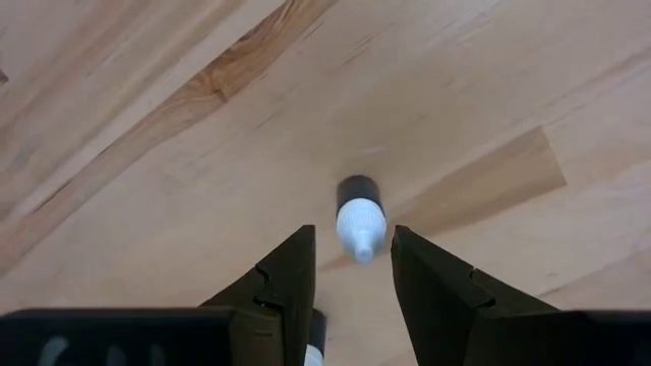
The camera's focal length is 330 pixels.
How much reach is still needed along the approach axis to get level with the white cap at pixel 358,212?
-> 1.0 centimeters
